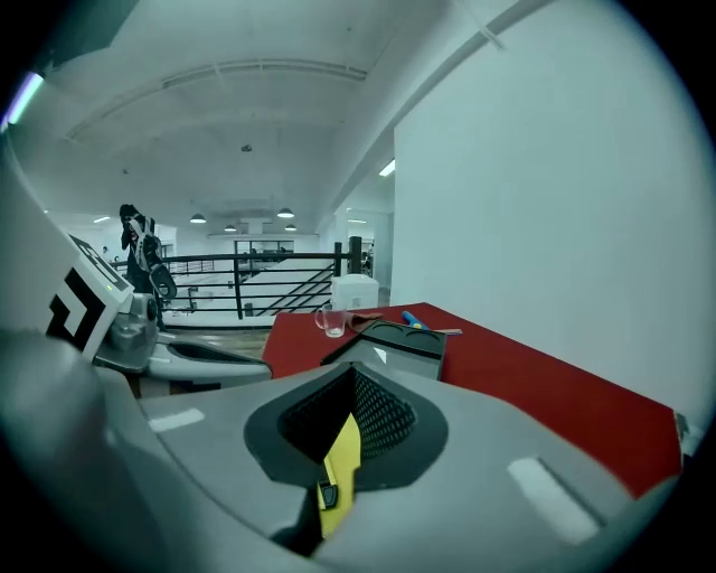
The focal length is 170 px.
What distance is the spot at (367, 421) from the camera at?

It's about 8.0cm away.

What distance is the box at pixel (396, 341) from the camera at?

It's about 33.0cm away.

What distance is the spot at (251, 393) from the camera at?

It's about 5.9cm away.

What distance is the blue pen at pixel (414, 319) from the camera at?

It's about 52.9cm away.

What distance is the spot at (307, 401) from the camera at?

It's about 6.5cm away.

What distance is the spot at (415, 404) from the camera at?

It's about 5.9cm away.

